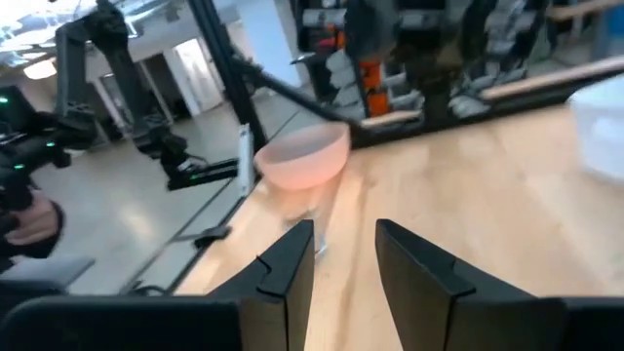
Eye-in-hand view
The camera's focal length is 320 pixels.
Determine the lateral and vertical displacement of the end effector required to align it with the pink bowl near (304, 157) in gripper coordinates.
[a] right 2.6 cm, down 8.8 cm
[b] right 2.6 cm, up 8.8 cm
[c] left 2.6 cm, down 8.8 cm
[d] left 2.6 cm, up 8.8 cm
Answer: c
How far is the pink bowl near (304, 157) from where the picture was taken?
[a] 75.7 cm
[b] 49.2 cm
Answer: b
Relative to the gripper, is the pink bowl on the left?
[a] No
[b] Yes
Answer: b
